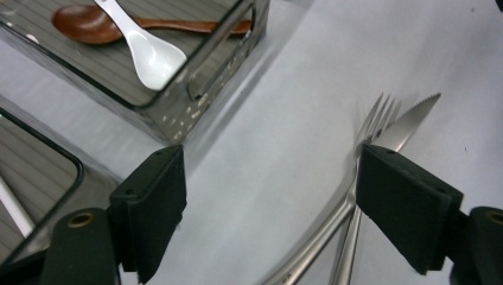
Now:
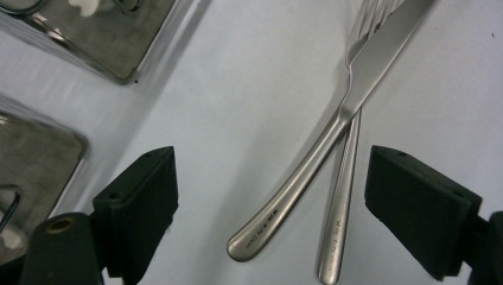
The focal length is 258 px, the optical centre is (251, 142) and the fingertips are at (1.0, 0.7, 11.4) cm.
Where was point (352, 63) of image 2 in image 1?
[359, 157]
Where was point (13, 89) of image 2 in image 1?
[79, 138]
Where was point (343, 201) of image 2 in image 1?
[345, 273]
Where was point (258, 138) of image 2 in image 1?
[278, 208]
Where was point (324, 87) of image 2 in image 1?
[335, 172]
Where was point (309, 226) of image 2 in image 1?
out of view
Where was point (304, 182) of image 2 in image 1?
[314, 251]
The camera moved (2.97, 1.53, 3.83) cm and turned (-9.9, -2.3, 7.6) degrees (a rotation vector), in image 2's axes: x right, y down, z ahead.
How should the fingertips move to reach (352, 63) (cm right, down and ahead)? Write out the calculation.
Same point in image 1: (359, 157)
Lens distortion: small
With the camera's turn undone = (359, 157) rotated by (9.9, 2.3, -7.6) degrees = (371, 97)
Parallax in y = 97 - 63 = 34 px
Pixels from centre = 97 - 142 = -45 px
Depth = (focal length * move down - pixels from centre * move ahead) / parallax = (258 * 1.53 - (-45) * 3.83) / 34 = (394.74 - (-172.35)) / 34 = 567.09 / 34 = 16.7 cm
Right of the camera = (x - centre x) * depth / focal length = (352 - 251) * 16.7 / 258 = 6.5 cm
Down from the camera = (y - centre y) * depth / focal length = (63 - 142) * 16.7 / 258 = -5.1 cm
Offset = (right, down, depth) - fingertips = (6.5, -5.1, 16.7) - (1.0, 0.7, 11.4) = (5.5, -5.8, 5.3) cm
Between the fingers? no
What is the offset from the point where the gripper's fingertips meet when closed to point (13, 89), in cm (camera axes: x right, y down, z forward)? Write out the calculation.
Same point in image 1: (79, 138)
Lens distortion: small
With the camera's turn undone = (79, 138) rotated by (9.9, 2.3, -7.6) degrees = (90, 116)
Parallax in x = 90 - 13 = 77 px
Pixels from centre = 90 - 251 = -161 px
Depth = (focal length * move right - pixels from centre * move ahead) / parallax = (258 * 2.97 - (-161) * 3.83) / 77 = (766.26 - (-616.63)) / 77 = 1382.89 / 77 = 18.0 cm
Right of the camera = (x - centre x) * depth / focal length = (13 - 251) * 18.0 / 258 = -16.6 cm
Down from the camera = (y - centre y) * depth / focal length = (89 - 142) * 18.0 / 258 = -3.7 cm
Offset = (right, down, depth) - fingertips = (-16.6, -3.7, 18.0) - (1.0, 0.7, 11.4) = (-17.6, -4.4, 6.6) cm
Between the fingers? no
